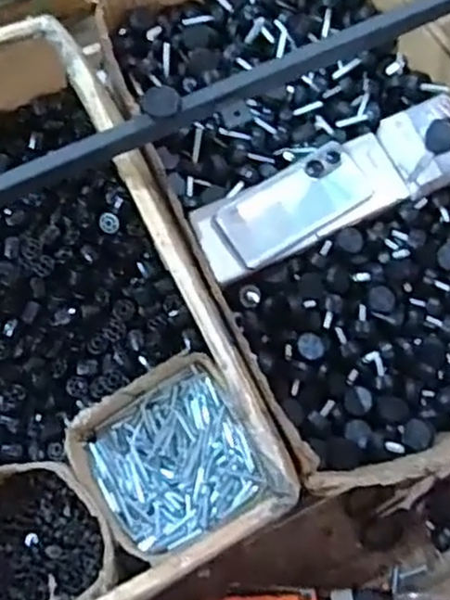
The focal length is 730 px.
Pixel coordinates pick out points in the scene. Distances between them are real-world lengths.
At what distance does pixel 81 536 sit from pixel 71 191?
0.343 metres

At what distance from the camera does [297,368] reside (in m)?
0.731

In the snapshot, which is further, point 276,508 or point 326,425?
point 326,425

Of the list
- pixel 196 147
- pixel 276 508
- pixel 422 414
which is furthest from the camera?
pixel 196 147

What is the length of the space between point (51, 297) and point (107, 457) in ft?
0.548

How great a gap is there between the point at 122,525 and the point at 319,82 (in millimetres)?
514

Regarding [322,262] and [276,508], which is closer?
[276,508]

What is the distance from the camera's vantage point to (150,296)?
2.431 ft

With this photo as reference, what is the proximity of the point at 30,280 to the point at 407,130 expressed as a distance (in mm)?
423

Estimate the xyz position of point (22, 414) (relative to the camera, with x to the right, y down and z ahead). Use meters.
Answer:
(-0.198, 0.109, 0.734)

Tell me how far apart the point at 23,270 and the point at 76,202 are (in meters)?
0.092

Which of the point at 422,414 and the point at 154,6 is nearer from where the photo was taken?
the point at 422,414

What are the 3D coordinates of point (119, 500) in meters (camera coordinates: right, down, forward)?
(-0.099, 0.184, 0.713)

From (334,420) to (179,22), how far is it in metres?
0.486

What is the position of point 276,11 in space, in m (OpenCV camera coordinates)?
(0.059, -0.335, 0.809)

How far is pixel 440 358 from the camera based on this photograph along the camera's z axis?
0.743 metres

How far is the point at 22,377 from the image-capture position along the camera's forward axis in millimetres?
742

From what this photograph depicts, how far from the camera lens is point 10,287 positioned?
0.745 meters

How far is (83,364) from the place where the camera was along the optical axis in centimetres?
75.0

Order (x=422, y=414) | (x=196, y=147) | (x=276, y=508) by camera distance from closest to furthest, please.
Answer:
(x=276, y=508), (x=422, y=414), (x=196, y=147)

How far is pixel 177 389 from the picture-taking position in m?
0.746

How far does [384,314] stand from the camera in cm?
75.1

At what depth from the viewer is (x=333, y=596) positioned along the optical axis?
733 mm
